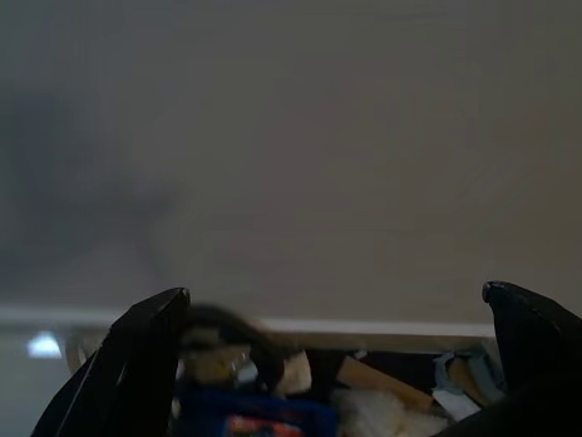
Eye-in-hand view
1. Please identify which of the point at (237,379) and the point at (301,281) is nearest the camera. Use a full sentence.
For the point at (237,379) versus the point at (301,281), closer to the camera is the point at (301,281).
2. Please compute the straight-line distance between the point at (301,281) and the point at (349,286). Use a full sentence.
The segment joining the point at (301,281) and the point at (349,286) has a length of 5.5 cm.
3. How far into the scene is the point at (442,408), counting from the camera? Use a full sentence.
The estimated depth of the point at (442,408) from the camera is 70.9 cm.
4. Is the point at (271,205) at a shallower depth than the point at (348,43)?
No
